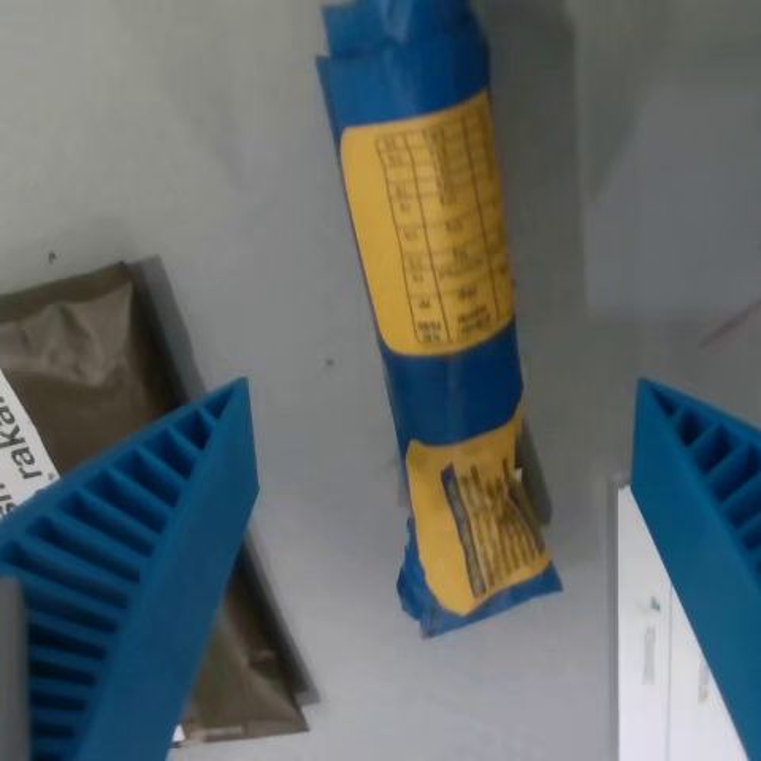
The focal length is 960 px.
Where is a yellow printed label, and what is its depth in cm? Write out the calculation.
Location: (420, 175)
Edge pixels: (413, 119), (452, 352)
Apparent size = √((452 − 413)² + (352 − 119)²) = 236 px
Real size ≈ 4.9 cm
Depth = focal length × real size / apparent size = 960 × 4.9 / 236 = 19.9 cm
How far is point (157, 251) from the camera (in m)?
0.231
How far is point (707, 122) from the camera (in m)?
0.216
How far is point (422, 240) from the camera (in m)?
0.193
